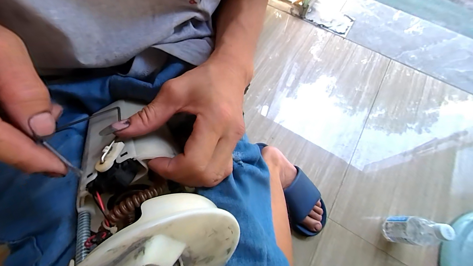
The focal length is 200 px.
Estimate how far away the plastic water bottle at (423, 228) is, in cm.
46.6
